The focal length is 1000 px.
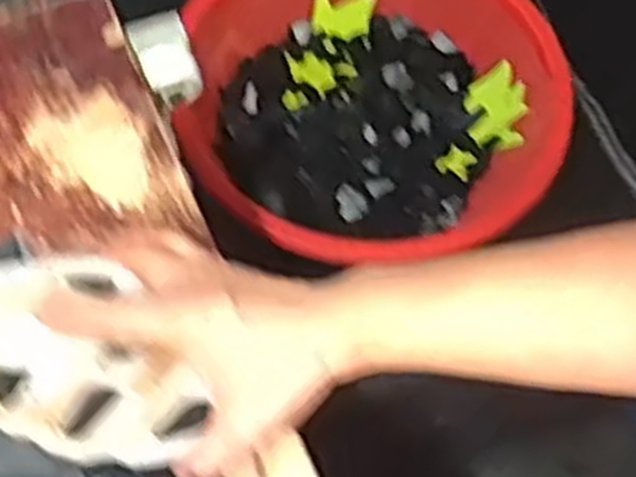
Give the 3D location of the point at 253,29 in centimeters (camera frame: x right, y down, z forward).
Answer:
(-7.4, -24.0, 112.7)

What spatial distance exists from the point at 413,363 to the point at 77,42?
319 millimetres

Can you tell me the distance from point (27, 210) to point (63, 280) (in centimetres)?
7.7

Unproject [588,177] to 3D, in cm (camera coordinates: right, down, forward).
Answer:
(30.6, -7.0, 114.1)

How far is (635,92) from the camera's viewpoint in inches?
68.71

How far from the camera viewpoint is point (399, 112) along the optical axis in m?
1.082

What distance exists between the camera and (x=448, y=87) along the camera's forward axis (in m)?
1.111

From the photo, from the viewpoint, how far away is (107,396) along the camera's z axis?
51.3 cm

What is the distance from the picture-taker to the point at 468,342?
47.2 cm

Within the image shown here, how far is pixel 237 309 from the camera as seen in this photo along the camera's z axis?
0.482 m

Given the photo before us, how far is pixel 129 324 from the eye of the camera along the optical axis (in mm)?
498

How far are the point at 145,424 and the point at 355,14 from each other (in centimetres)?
71.8

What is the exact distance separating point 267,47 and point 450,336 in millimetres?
736

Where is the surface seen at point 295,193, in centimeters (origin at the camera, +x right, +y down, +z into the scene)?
(-2.4, -4.8, 103.9)

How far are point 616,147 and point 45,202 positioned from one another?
2.440 feet

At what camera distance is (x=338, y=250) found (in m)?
0.910

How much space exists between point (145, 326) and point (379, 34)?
707mm

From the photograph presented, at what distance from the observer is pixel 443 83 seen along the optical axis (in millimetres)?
1114
